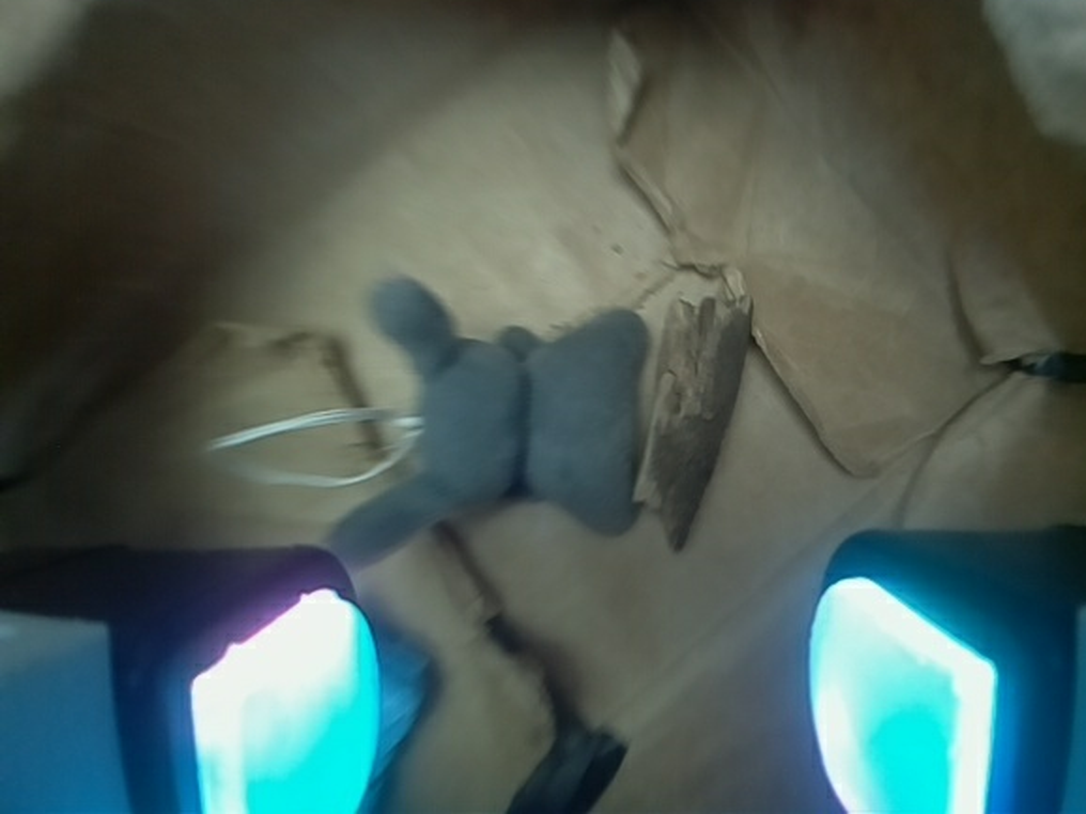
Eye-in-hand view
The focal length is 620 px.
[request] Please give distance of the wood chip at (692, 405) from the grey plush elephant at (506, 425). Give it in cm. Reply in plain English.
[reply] The wood chip at (692, 405) and the grey plush elephant at (506, 425) sit about 5.1 cm from each other.
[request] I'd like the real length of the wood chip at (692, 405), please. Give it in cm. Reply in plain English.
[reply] The real-world length of the wood chip at (692, 405) comes to approximately 7.6 cm.
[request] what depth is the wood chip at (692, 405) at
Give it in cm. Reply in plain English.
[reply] Looking through the camera, the wood chip at (692, 405) is about 16.4 cm away.
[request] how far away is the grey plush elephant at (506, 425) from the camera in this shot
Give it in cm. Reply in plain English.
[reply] The distance between the lens and the grey plush elephant at (506, 425) is 14.4 cm.
